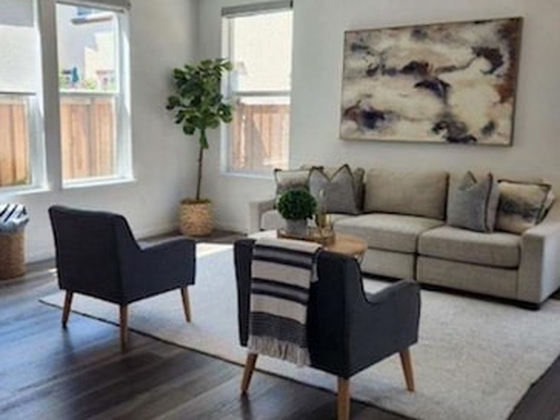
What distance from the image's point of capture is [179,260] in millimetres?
3927

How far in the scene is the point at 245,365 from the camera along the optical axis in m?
3.35

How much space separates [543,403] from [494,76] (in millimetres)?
2953

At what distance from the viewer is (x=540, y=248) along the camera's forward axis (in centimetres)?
452

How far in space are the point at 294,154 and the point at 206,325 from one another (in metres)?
2.89

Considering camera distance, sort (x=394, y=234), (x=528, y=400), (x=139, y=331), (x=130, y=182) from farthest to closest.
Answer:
(x=130, y=182), (x=394, y=234), (x=139, y=331), (x=528, y=400)

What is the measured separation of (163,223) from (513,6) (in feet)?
12.5

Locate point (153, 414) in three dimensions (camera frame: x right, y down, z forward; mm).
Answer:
(-563, 909, 2899)

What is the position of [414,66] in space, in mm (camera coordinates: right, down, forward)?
(1114, -1201, 5749)

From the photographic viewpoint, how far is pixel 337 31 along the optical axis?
6.16m

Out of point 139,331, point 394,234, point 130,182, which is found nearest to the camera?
point 139,331

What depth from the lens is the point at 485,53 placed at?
5.42 metres

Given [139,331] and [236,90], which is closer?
[139,331]

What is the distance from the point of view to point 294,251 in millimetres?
2747

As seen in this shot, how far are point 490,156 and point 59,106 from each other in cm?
362

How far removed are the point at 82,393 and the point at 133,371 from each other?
342 millimetres

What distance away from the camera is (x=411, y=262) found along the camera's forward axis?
5.08 metres

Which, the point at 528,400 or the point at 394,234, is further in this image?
the point at 394,234

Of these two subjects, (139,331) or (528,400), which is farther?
(139,331)

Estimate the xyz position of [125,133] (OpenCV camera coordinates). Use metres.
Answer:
(-1.53, -0.76, 6.44)

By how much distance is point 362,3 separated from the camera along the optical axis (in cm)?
601

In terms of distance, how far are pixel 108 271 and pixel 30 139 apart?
7.95 ft

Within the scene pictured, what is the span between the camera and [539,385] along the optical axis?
3403 millimetres
